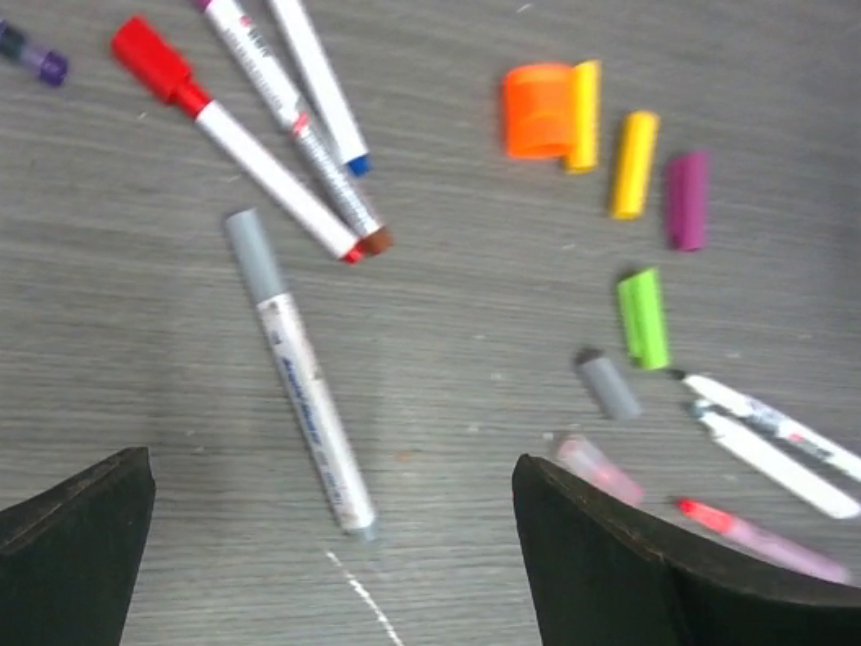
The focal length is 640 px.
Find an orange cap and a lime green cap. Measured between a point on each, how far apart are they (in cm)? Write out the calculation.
Orange cap: pixel (538, 90), depth ~ 24.1 cm
Lime green cap: pixel (640, 294), depth ~ 26.1 cm
Gap across the image ~ 8.8 cm
Depth gap = 26.1 - 24.1 = 2.0 cm
Total distance = sqrt(gap across the image**2 + depth gap**2) = sqrt(8.8**2 + 2.0**2) = 9.0 cm
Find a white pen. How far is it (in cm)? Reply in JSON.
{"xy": [749, 408], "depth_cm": 28.5}
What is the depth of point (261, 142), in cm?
22.3
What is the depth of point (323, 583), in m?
0.23
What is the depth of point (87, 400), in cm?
20.8
